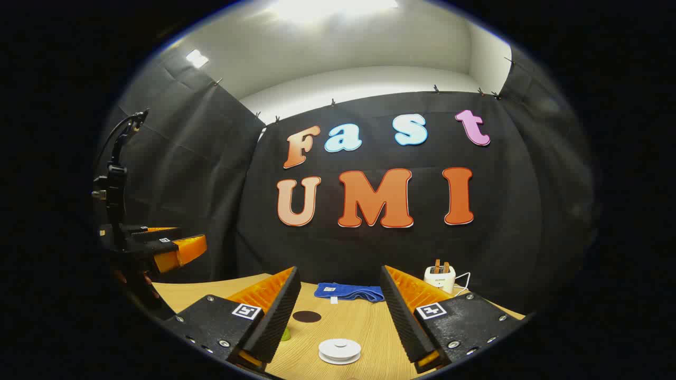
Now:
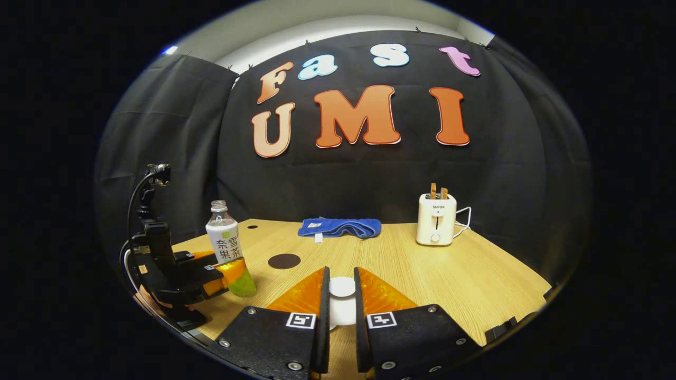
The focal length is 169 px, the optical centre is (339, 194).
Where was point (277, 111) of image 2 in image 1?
[302, 182]
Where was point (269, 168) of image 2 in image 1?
[291, 235]
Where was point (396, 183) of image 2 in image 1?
[406, 259]
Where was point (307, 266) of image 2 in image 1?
[327, 321]
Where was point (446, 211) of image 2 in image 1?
[445, 282]
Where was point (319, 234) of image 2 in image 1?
[334, 297]
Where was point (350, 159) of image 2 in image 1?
[367, 237]
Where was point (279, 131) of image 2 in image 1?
[304, 203]
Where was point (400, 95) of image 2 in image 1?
[416, 178]
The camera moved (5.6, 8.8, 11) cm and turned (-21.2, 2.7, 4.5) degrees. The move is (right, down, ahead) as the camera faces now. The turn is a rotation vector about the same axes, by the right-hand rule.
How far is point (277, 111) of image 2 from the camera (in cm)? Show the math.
Same point in image 1: (302, 182)
Lens distortion: too large to triangulate
Estimated depth ≈ 74.7 cm
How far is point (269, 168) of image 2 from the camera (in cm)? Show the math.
Same point in image 1: (291, 235)
Lens distortion: too large to triangulate
Estimated depth ≈ 78.8 cm
